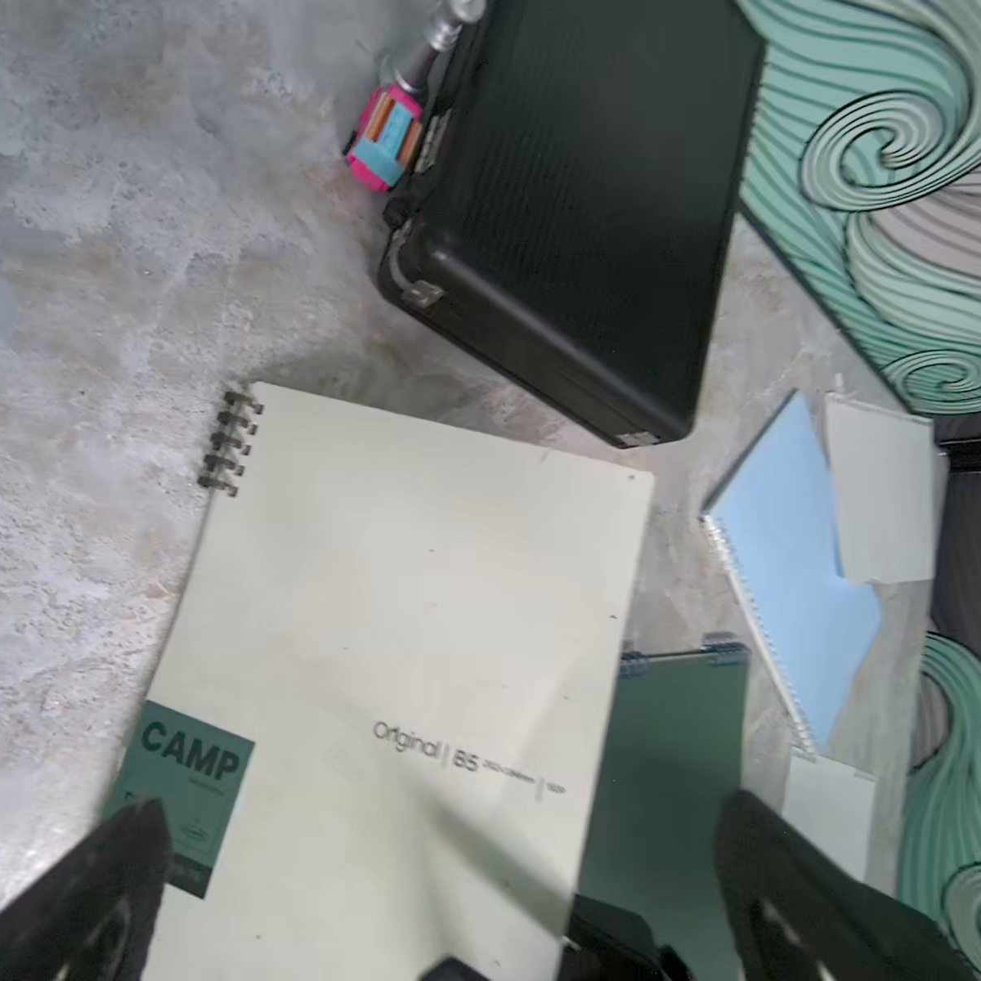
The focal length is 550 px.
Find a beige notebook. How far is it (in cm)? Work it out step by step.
Location: (365, 747)
Edges: (157, 670), (597, 769)
Apparent size = √((597 - 157)² + (769 - 670)²) = 451 px
Physical size ≈ 18.7 cm
Depth = focal length × physical size / apparent size = 550 × 18.7 / 451 = 22.8 cm
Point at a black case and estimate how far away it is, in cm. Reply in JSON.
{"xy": [561, 209], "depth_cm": 29.2}
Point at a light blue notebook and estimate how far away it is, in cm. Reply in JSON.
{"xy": [768, 519], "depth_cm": 48.2}
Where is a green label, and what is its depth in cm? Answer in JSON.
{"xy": [185, 761], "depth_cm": 22.6}
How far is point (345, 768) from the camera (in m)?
0.212
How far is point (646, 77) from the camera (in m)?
0.330
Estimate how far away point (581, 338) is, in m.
0.297
